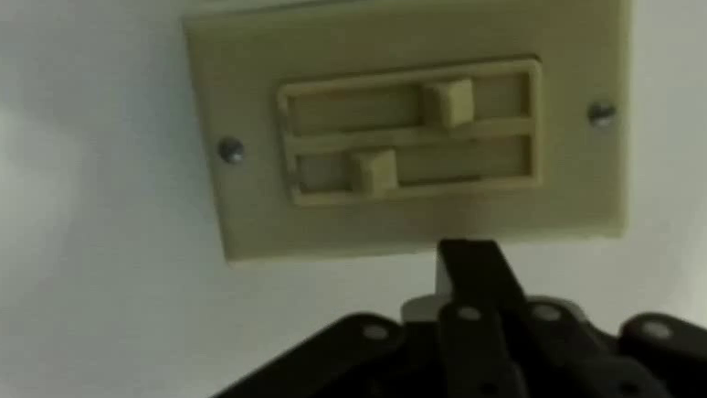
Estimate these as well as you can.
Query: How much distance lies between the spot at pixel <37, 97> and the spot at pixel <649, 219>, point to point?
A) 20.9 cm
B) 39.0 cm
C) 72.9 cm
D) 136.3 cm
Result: A
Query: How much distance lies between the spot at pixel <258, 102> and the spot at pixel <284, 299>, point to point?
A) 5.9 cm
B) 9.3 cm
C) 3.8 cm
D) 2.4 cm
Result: B
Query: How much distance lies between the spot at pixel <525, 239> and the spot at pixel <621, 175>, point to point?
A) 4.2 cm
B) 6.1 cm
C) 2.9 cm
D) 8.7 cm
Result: C
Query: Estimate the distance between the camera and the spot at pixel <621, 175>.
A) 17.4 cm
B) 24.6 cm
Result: A
